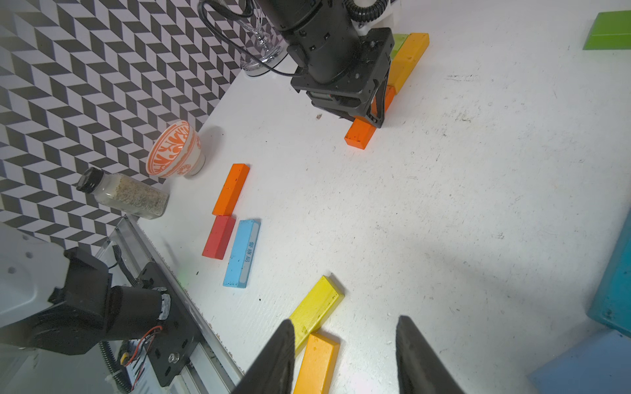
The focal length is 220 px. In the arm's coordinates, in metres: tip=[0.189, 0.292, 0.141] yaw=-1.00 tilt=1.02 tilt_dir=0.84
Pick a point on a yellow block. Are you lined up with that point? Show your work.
Yellow block: pixel (320, 352)
Going straight down, the gripper lands at: (390, 333)
Offset right in the picture ~ -0.063 m
Offset up in the picture ~ -0.015 m
Picture right, in the arm's axes = (cos(yaw), sin(yaw)) = (cos(-1.00), sin(-1.00)) = (0.540, -0.841)
Picture up, in the arm's axes = (-sin(yaw), cos(yaw)) = (0.841, 0.540)
Move = offset right * picture right + offset up * picture up = -0.063 * (0.540, -0.841) + (-0.015) * (0.841, 0.540) = (-0.047, 0.045) m
Goal = tip + move = (0.189, 0.292) + (-0.047, 0.045) = (0.142, 0.337) m
Length of the move = sqrt((-0.047)**2 + 0.045**2) = 0.065 m
Lined up (within 0.02 m)? 0.065 >= 0.02, so no
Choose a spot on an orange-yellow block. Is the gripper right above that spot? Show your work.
Orange-yellow block: pixel (228, 196)
Going straight down, the gripper lands at: (390, 333)
Offset right in the picture ~ -0.225 m
Offset up in the picture ~ 0.173 m
Picture right, in the arm's axes = (cos(yaw), sin(yaw)) = (cos(-1.00), sin(-1.00)) = (0.540, -0.841)
Picture up, in the arm's axes = (-sin(yaw), cos(yaw)) = (0.841, 0.540)
Move = offset right * picture right + offset up * picture up = -0.225 * (0.540, -0.841) + 0.173 * (0.841, 0.540) = (0.024, 0.283) m
Goal = tip + move = (0.189, 0.292) + (0.024, 0.283) = (0.213, 0.575) m
Length of the move = sqrt(0.024**2 + 0.283**2) = 0.284 m
Lined up (within 0.02 m)? 0.284 >= 0.02, so no
